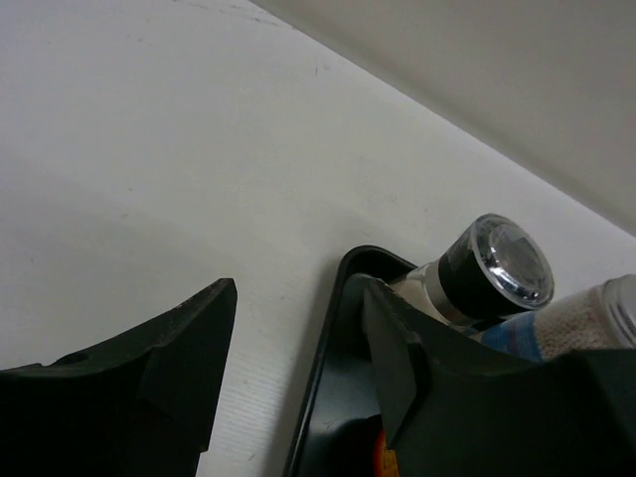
Question: Can you see whether pixel (x=95, y=309) or the matte white table at (x=200, y=149) is farther from the camera? Reply in plain English.
Answer: Of the pair pixel (x=95, y=309) and the matte white table at (x=200, y=149), the one farther out is the matte white table at (x=200, y=149).

Question: What's the front-to-back distance from pixel (x=255, y=394) to pixel (x=559, y=248), relative to the camera, in millimetres? Reply in plain English.
Answer: In this image, pixel (x=559, y=248) is behind pixel (x=255, y=394) by roughly 259 millimeters.

Question: I want to know how far pixel (x=533, y=445) is from the camera. (Unit: millimetres) Reply in plain English.
Answer: The z-distance from the camera to pixel (x=533, y=445) is 42 millimeters.

Question: Could you tell me how far apart the matte white table at (x=200, y=149) and pixel (x=533, y=445) really are, in millimetres? Reply in plain English.
Answer: distance from the matte white table at (x=200, y=149) to pixel (x=533, y=445) is roughly 335 millimeters

